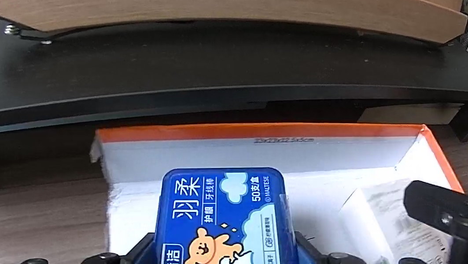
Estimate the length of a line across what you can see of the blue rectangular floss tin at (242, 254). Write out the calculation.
Actual size ≈ 5.6 cm
Edge pixels: (154, 256), (295, 253)
Apparent size = √((295 - 154)² + (256 - 253)²) = 141 px
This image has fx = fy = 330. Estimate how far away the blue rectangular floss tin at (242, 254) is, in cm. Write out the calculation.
Depth = focal length × actual size / apparent size = 330 × 5.6 / 141 = 13.1 cm
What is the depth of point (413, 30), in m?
0.22
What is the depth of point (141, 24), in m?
0.19
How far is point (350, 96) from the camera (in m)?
0.19
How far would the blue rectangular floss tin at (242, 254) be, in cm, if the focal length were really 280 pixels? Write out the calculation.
Depth = focal length × actual size / apparent size = 280 × 5.6 / 141 = 11.1 cm
